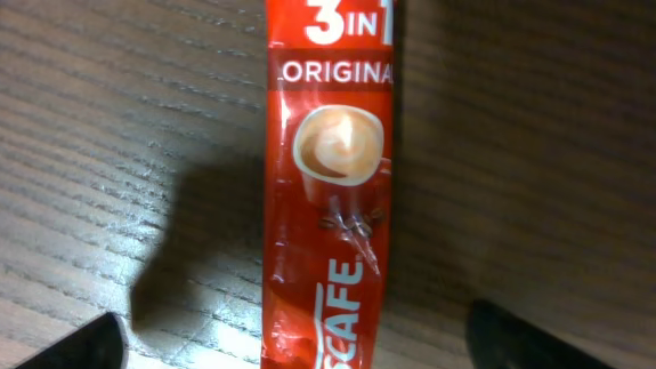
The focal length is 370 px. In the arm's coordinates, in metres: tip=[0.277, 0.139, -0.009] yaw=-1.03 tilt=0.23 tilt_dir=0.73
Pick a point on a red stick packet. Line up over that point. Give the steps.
Red stick packet: pixel (330, 34)
Going straight down, the gripper lands at: (286, 340)
Gap right in the image ≈ 0.008 m
Gap up in the image ≈ 0.070 m
Image right, in the arm's axes = (cos(yaw), sin(yaw)) = (cos(-1.03), sin(-1.03)) = (0.515, -0.857)
Image up, in the arm's axes = (-sin(yaw), cos(yaw)) = (0.857, 0.515)
Move = gap right * image right + gap up * image up = 0.008 * (0.515, -0.857) + 0.070 * (0.857, 0.515) = (0.064, 0.029) m
Goal = tip + move = (0.277, 0.139) + (0.064, 0.029) = (0.341, 0.168) m
Length of the move = sqrt(0.064^2 + 0.029^2) = 0.070 m
Lined up before the move (within 0.02 m)? 0.070 >= 0.02, so no
